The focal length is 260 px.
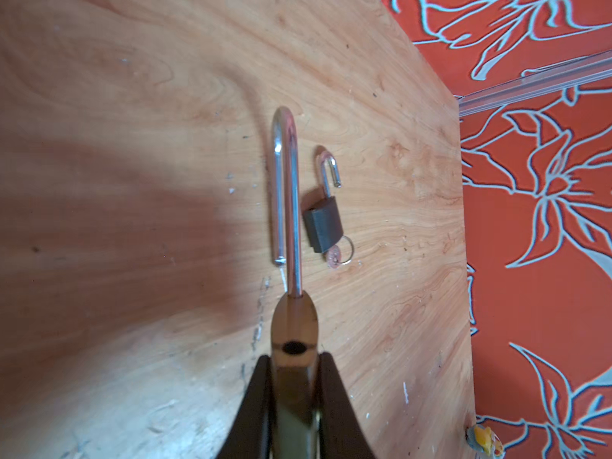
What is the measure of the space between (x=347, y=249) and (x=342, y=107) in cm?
11.2

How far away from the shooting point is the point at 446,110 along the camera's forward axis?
495 mm

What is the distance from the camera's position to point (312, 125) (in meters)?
0.18

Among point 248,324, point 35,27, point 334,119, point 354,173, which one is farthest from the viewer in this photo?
point 354,173

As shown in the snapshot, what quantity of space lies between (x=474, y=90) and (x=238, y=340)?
0.69 metres

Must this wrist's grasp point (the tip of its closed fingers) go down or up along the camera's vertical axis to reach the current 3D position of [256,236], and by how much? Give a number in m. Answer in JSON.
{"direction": "up", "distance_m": 0.044}

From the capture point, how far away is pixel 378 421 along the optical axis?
9.93 inches

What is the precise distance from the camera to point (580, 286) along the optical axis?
0.54m

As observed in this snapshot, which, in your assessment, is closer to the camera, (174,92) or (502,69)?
(174,92)

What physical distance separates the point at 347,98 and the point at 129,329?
217 mm

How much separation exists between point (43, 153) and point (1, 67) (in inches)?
0.96

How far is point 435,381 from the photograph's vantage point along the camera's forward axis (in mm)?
389

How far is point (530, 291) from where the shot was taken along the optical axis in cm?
58.9

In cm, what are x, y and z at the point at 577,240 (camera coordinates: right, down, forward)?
(53.2, 1.9, 53.6)

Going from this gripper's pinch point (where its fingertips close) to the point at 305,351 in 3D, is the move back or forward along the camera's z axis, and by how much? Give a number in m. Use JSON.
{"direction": "back", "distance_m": 0.017}

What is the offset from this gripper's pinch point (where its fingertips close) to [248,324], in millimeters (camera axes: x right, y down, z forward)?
(-25, 0, 44)

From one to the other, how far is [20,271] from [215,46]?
11.9 centimetres

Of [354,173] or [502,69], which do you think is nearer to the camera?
[354,173]

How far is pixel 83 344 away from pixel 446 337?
48.6cm

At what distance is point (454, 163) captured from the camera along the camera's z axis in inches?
20.59

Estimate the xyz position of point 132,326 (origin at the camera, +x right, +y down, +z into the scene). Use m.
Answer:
(-0.067, 0.035, 0.097)

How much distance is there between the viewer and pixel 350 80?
8.97 inches

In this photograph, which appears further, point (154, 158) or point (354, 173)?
point (354, 173)

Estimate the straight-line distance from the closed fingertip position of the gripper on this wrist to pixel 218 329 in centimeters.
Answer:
4.8

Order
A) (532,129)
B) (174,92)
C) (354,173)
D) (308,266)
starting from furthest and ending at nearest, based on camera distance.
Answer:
(532,129) > (354,173) > (308,266) > (174,92)

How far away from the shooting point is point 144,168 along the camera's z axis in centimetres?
10.1

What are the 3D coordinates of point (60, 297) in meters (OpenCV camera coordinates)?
(-0.081, 0.021, 0.081)
